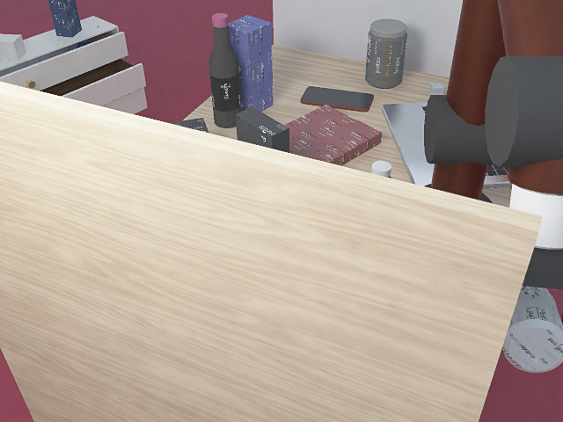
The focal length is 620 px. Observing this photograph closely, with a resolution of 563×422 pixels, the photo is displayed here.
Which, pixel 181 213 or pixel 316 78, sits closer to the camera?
pixel 181 213

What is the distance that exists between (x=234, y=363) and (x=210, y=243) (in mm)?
188

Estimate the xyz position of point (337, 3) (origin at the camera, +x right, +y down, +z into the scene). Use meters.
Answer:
(0.138, -0.515, 1.545)

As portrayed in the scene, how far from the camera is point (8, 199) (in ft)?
2.477

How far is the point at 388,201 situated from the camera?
506 millimetres

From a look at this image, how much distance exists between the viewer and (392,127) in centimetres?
128.5

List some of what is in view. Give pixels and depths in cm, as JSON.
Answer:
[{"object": "box", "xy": [253, 61], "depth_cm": 127.9}, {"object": "bottle", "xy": [223, 75], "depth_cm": 124.0}, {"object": "phone", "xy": [337, 98], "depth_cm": 139.2}, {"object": "jar", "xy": [535, 332], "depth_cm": 62.6}]

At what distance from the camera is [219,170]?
0.569 meters

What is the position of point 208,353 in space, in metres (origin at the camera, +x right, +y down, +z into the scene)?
(-0.088, 0.174, 0.760)

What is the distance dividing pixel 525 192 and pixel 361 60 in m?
1.064

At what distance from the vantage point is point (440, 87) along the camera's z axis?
1.383m

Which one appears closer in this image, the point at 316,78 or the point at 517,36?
the point at 517,36

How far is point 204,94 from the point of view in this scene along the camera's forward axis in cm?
290.1

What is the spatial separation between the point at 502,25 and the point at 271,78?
738 mm

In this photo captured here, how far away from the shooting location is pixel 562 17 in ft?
1.971

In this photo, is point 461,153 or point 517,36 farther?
point 461,153

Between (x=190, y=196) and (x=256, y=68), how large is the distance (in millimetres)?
744

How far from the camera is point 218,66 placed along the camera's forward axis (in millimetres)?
1230
